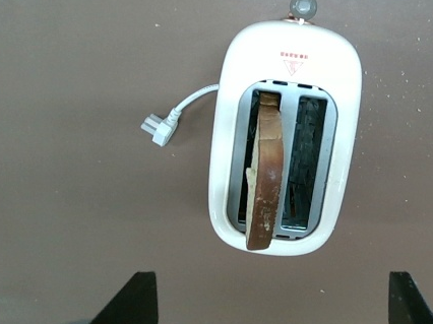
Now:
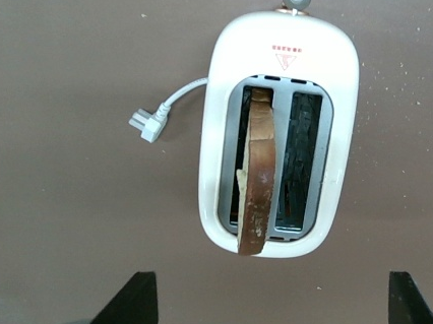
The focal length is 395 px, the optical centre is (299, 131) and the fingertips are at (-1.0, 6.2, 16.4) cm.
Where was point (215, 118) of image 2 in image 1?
[226, 121]
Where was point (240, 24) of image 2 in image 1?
[250, 33]
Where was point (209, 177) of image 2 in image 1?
[219, 179]
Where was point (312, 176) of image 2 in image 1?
[317, 177]
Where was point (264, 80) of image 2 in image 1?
[272, 85]
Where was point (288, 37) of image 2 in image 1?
[295, 44]
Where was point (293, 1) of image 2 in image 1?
[300, 11]
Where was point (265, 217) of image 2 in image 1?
[273, 212]
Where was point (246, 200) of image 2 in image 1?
[256, 196]
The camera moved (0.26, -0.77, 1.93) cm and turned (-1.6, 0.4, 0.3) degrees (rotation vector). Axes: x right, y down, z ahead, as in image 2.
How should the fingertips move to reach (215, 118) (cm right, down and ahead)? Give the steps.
In image 1: (226, 121)
Lens distortion: small
With the camera's turn undone = (226, 121) rotated by (1.6, -0.4, -0.3) degrees = (223, 110)
Shift in x = 223 - 215 = 8 px, too small to triangulate
Estimated depth ≈ 32.9 cm
Right of the camera = (x - centre x) * depth / focal length = (215 - 299) * 32.9 / 395 = -7.0 cm
Down from the camera = (y - centre y) * depth / focal length = (118 - 131) * 32.9 / 395 = -1.1 cm
From the fingertips = (right, down, depth) - fingertips = (-7.0, -1.1, 32.9) - (-1.0, 6.2, 16.4) = (-6.0, -7.3, 16.5) cm
If I closed now, would that point be between the fingertips? no
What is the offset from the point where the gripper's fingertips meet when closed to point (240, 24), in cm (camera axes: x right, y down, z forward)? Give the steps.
In image 1: (250, 33)
Lens distortion: small
With the camera's turn undone = (250, 33) rotated by (1.6, -0.4, -0.3) degrees = (246, 21)
Shift in x = 246 - 240 = 6 px, too small to triangulate
Estimated depth ≈ 31.6 cm
Right of the camera = (x - centre x) * depth / focal length = (240 - 299) * 31.6 / 395 = -4.7 cm
Down from the camera = (y - centre y) * depth / focal length = (24 - 131) * 31.6 / 395 = -8.6 cm
From the fingertips = (right, down, depth) - fingertips = (-4.7, -8.6, 31.6) - (-1.0, 6.2, 16.4) = (-3.7, -14.8, 15.2) cm
If I closed now, would that point be between the fingertips? no
